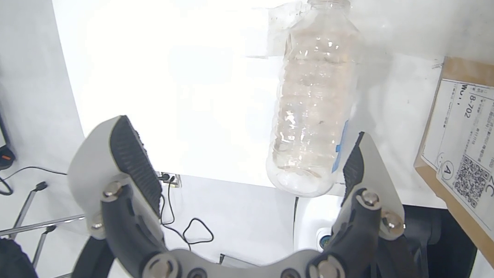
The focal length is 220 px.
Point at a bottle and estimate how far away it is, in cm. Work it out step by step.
Position in the image: (322, 47)
Edge pixels: (282, 75), (354, 87)
Apparent size = √((354 - 282)² + (87 - 75)²) = 73 px
Actual size ≈ 5.5 cm
Depth = focal length · actual size / apparent size = 220 · 5.5 / 73 = 16.6 cm
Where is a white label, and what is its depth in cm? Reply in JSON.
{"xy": [487, 144], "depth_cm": 12.9}
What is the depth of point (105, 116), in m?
0.300
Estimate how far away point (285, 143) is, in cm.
19.2
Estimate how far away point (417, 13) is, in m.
0.178
